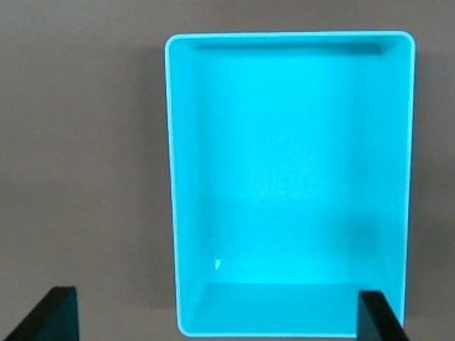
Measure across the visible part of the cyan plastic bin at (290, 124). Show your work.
Actual size: about 24.1 cm
Edge pixels: (171, 186), (408, 183)
Size in pixels = sqrt((408 - 171)^2 + (186 - 183)^2) = 237 px
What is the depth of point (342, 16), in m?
0.548
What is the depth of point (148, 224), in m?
0.598
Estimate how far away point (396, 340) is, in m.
0.117
